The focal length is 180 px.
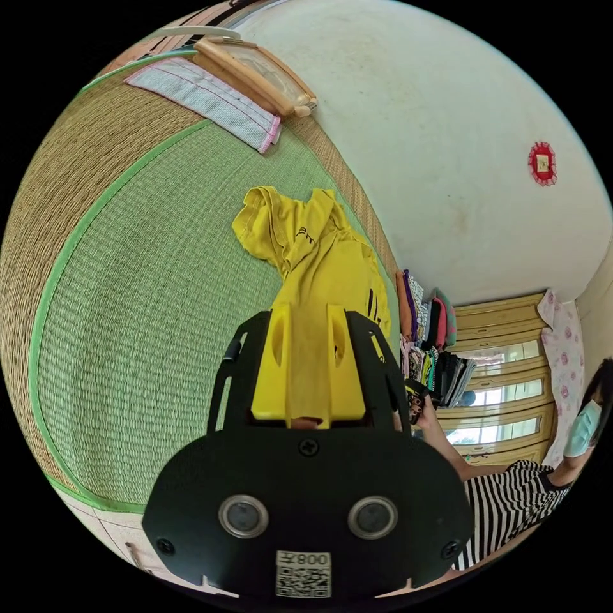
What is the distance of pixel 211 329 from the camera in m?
0.245

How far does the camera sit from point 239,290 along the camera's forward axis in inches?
11.64

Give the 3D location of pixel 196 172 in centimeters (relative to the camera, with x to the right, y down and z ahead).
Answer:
(-20.2, -25.2, 22.5)

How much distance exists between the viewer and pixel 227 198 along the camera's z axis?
282 millimetres

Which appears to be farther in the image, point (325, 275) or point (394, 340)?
point (394, 340)

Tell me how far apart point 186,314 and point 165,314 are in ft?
0.104

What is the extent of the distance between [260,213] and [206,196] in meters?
0.110

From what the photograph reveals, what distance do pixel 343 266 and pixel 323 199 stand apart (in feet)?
0.771

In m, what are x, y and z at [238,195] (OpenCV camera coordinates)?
(-0.144, -0.238, 0.304)

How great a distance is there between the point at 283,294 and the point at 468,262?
2084 mm

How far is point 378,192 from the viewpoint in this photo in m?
1.044

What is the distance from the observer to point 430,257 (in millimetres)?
1515

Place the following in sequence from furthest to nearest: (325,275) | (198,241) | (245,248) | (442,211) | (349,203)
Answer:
(442,211) → (349,203) → (325,275) → (245,248) → (198,241)

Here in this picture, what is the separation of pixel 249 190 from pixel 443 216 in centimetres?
147.1

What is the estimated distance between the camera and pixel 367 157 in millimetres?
821

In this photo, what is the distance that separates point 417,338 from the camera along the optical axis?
1460mm

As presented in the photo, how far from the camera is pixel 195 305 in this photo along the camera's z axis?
229 millimetres

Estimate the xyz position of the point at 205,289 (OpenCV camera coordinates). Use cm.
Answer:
(-15.7, -3.4, 24.5)

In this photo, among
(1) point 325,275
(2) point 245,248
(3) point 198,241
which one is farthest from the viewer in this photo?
(1) point 325,275

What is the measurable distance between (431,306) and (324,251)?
2.024 meters

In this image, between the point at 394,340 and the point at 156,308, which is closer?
the point at 156,308

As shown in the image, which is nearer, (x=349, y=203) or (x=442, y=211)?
(x=349, y=203)

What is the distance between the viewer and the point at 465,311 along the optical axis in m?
2.094
